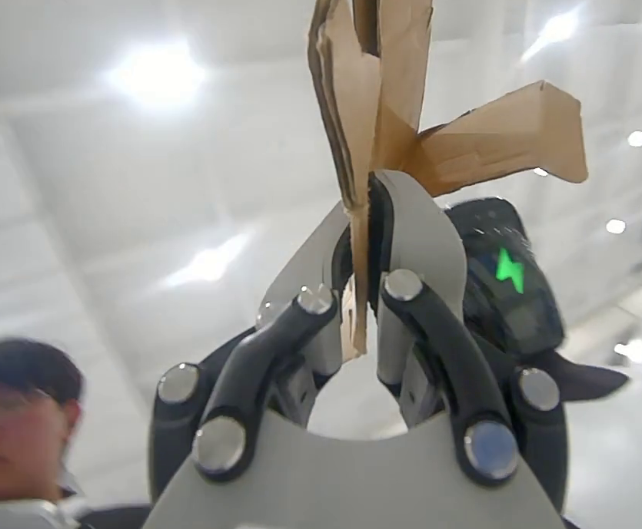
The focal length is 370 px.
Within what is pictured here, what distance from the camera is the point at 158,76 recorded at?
3.12 metres

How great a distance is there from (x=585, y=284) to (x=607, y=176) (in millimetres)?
1762

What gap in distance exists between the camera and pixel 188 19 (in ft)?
9.82

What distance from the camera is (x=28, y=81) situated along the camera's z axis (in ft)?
9.58

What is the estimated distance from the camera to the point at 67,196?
342.3cm

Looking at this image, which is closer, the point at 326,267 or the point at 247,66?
the point at 326,267

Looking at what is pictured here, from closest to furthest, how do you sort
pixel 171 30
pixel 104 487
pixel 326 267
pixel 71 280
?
pixel 326 267, pixel 171 30, pixel 71 280, pixel 104 487

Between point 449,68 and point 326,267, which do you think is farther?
point 449,68

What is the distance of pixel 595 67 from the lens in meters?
3.96

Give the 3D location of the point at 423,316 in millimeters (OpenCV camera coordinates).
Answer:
(22, 11, 79)

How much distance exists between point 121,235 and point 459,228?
380.3 centimetres

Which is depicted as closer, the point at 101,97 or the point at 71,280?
the point at 101,97

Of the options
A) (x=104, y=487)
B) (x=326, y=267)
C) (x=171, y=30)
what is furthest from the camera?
(x=104, y=487)

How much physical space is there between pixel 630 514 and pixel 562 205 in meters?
5.61

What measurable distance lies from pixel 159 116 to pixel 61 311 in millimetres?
2118

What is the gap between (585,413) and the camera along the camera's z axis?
14.20 inches

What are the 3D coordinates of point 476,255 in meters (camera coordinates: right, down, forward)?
(0.204, -0.011, 0.465)

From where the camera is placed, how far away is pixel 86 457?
444.5cm

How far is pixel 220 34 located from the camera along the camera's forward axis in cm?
309.6

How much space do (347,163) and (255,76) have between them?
3.67m

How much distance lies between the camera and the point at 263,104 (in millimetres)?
3413

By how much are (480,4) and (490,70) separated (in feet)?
2.38

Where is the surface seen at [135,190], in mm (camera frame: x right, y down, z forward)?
(-1722, -696, 3518)
